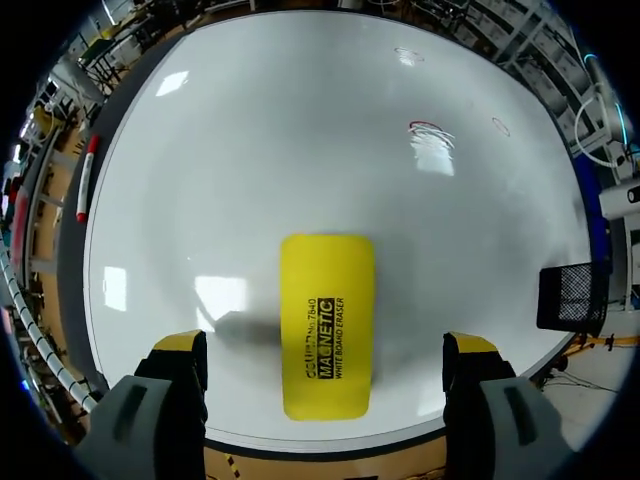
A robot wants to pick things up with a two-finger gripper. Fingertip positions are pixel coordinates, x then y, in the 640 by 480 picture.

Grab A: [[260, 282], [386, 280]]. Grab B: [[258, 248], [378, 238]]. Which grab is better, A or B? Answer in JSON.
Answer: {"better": "A", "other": "off_balance"}

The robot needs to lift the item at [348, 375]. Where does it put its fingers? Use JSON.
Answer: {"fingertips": [[266, 329], [381, 328]]}

